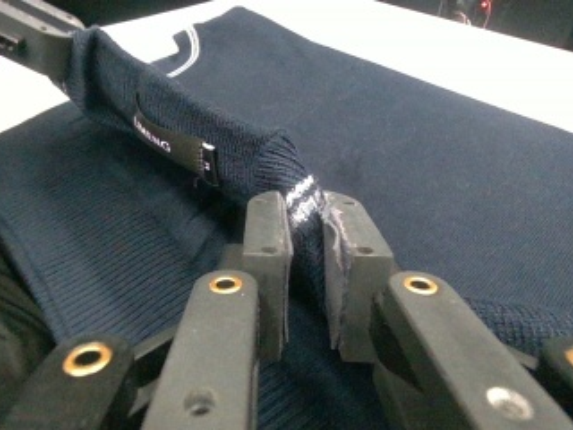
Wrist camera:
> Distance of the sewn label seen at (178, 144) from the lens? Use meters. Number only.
0.175
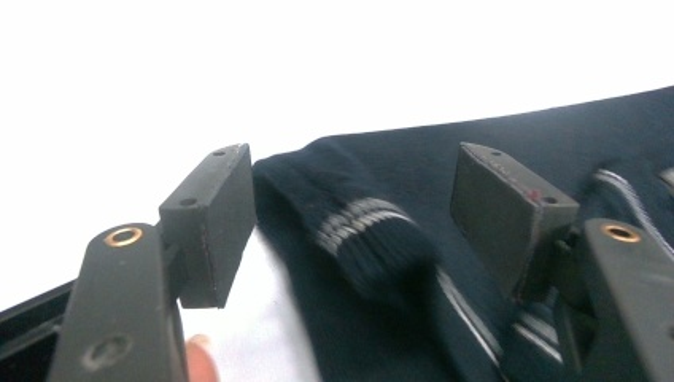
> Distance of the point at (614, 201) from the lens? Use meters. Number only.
0.200
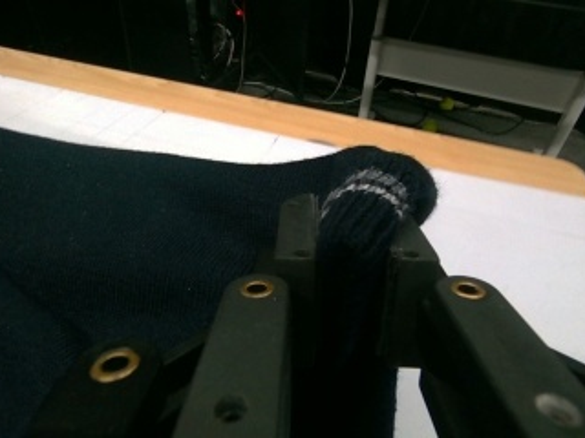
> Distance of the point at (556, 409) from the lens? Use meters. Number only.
0.046
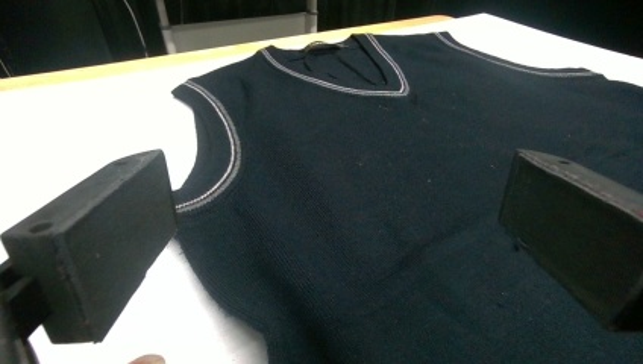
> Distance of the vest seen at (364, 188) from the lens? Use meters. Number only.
0.221
